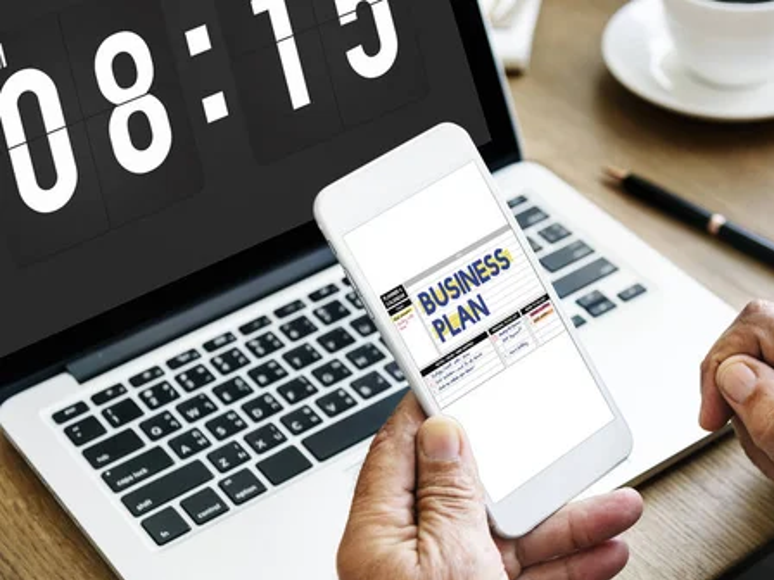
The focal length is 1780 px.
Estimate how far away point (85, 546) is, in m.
0.73
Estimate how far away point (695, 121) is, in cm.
94.0
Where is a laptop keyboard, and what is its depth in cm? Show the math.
Location: (275, 394)
Opposite edges: (99, 472), (596, 254)
Size in the image = sqrt((596 - 99)^2 + (472 - 254)^2) = 543 px
True size ≈ 23.0 cm
Distance = focal length * true size / size in the image = 1780 * 23.0 / 543 = 75.4 cm
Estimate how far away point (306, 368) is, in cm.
77.0
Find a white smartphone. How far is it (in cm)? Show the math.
Location: (474, 321)
Opposite edges: (380, 159), (574, 494)
Size in the image = sqrt((574 - 380)^2 + (494 - 159)^2) = 387 px
True size ≈ 15.3 cm
Distance = focal length * true size / size in the image = 1780 * 15.3 / 387 = 70.4 cm
